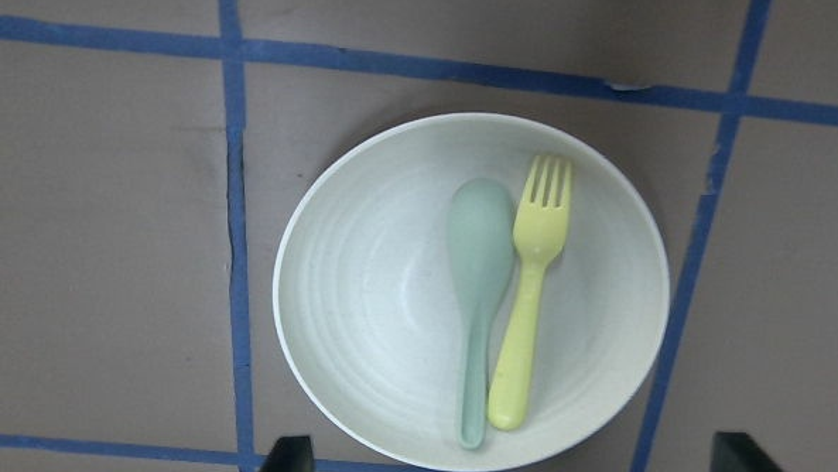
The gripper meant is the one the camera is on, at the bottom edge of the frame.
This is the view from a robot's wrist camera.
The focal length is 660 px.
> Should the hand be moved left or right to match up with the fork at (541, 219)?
The fork at (541, 219)? right.
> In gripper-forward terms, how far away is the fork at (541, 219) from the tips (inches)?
Something like 6.8 inches.
